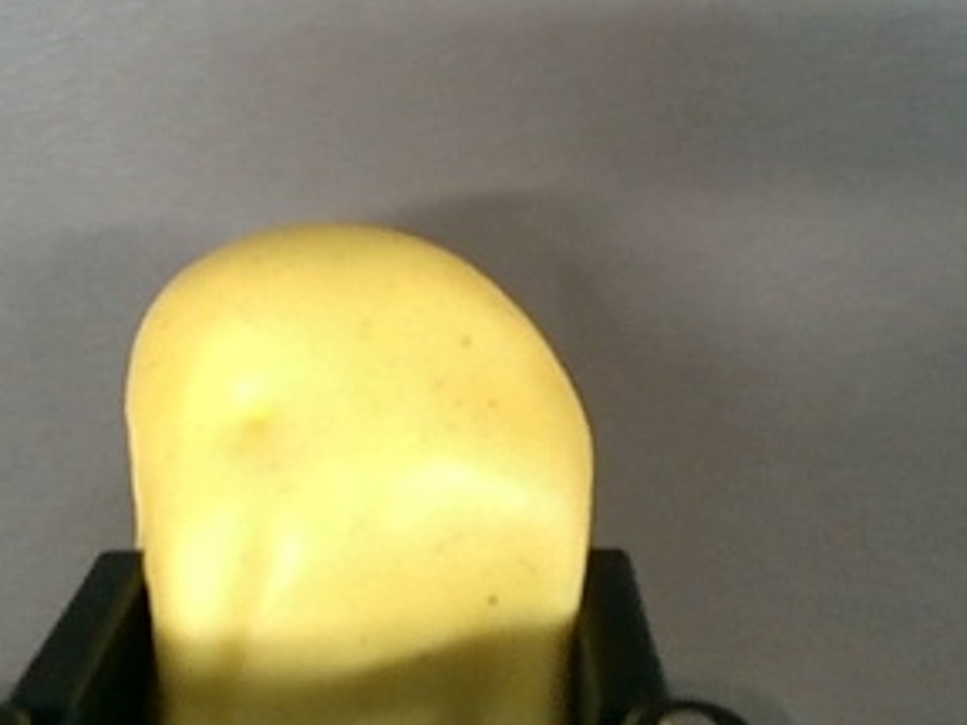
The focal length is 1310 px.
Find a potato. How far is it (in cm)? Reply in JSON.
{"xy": [355, 544], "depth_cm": 12.6}
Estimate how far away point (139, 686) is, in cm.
14.8
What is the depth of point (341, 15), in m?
0.197
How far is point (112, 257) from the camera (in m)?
0.200
